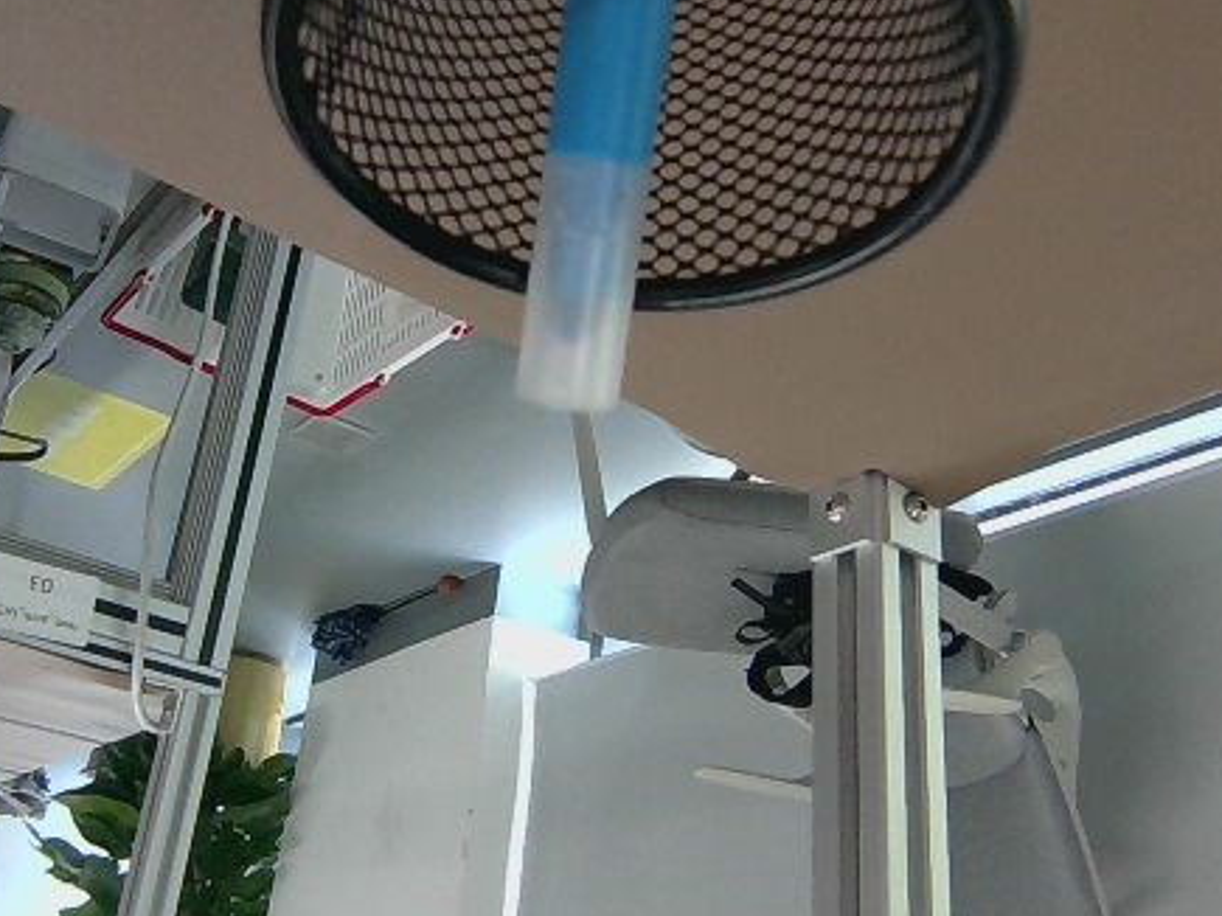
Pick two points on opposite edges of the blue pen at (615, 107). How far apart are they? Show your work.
Actual size ~ 1.3 cm
Opposite edges: (553, 99), (659, 113)
Size in the image = sqrt((659 - 553)**2 + (113 - 99)**2) = 107 px
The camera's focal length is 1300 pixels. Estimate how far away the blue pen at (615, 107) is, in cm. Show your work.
Distance from the camera = focal length * actual size / size in the image = 1300 * 1.3 / 107 = 15.8 cm
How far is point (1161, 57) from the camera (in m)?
0.270
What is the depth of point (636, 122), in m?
0.157
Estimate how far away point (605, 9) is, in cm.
15.3
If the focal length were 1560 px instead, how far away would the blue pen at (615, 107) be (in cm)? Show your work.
Distance from the camera = focal length * actual size / size in the image = 1560 * 1.3 / 107 = 19.0 cm
